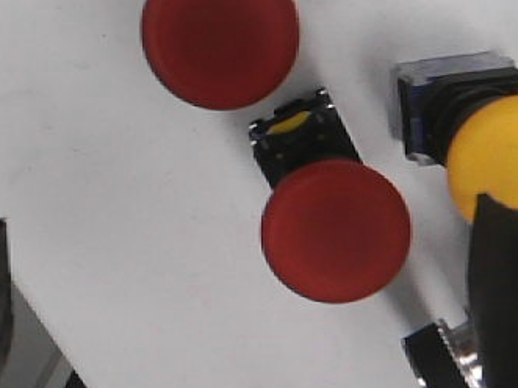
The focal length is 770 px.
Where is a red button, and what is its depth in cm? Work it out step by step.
Location: (335, 224)
Endpoints: (262, 230), (410, 230)
Size in pixels = 410 − 262 = 148 px
Physical size ≈ 3.8 cm
Depth = focal length × physical size / size in pixels = 770 × 3.8 / 148 = 19.8 cm
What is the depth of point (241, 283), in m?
0.28
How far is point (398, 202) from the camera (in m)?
0.20
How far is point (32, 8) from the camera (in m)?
0.26
